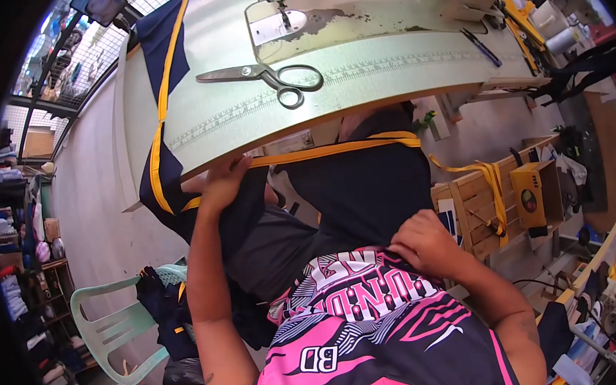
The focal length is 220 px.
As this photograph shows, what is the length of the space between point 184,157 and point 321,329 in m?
0.327

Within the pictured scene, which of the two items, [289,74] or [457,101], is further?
[457,101]

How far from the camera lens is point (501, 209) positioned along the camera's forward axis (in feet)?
1.661

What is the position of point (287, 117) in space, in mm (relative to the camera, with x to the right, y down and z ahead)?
(-30, -107, 300)

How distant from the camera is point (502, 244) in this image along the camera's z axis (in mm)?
514

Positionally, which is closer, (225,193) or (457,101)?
(225,193)

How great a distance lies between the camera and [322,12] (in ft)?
0.951

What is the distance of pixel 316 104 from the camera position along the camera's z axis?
29.5cm

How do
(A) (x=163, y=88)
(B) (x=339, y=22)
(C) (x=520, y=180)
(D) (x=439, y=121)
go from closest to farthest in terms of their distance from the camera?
(B) (x=339, y=22), (A) (x=163, y=88), (C) (x=520, y=180), (D) (x=439, y=121)

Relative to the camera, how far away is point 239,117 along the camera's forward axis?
1.010 ft

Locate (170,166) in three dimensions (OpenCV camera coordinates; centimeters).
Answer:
(-23.7, -4.6, 32.3)

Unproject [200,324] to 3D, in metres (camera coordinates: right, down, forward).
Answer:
(-0.190, 0.220, 0.294)

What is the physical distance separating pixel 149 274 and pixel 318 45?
889mm

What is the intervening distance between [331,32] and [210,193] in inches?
13.26

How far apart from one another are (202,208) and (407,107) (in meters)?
0.459

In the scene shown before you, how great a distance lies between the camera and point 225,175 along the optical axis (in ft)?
1.204

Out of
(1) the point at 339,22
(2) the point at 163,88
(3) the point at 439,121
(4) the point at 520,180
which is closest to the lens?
(1) the point at 339,22

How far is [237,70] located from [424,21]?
1.114ft

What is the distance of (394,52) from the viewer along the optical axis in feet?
0.915

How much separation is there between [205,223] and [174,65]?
31.6cm

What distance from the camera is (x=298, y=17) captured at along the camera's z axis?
295mm

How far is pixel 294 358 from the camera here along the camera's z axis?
0.668 feet

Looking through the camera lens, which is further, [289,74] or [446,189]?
[446,189]
